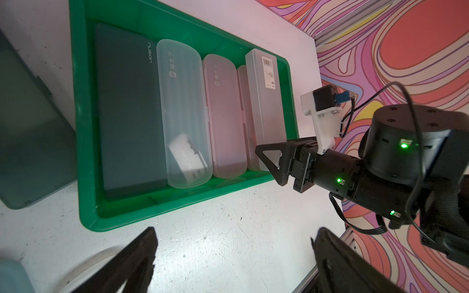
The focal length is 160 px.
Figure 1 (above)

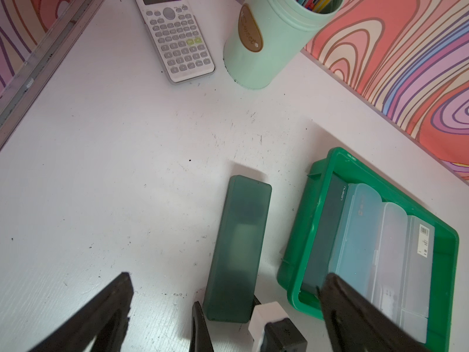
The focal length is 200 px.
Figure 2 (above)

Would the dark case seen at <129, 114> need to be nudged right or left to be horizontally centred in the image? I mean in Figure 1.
right
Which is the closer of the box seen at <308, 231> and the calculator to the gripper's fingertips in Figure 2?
the box
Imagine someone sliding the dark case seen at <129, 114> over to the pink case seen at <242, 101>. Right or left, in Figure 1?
right
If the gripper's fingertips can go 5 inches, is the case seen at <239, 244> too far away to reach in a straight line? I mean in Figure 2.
yes
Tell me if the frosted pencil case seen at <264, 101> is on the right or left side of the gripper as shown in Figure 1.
right
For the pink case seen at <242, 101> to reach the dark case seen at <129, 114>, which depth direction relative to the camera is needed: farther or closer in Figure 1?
closer
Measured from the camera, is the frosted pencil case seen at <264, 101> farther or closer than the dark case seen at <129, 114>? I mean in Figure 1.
farther
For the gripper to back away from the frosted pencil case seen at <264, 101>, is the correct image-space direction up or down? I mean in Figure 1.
down
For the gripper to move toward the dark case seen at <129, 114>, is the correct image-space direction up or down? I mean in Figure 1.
up
